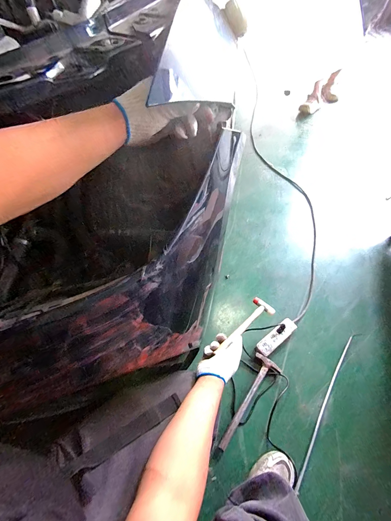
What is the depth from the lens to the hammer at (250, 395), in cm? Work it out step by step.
Edges: (263, 355), (221, 453)
Physical size across the line of sight ~ 34.4 cm
Size in pixels = sqrt((263 - 221)**2 + (453 - 355)**2) = 107 px
Focal length ~ 250 px
Depth = focal length * physical size / size in pixels = 250 * 34.4 / 107 = 80.4 cm
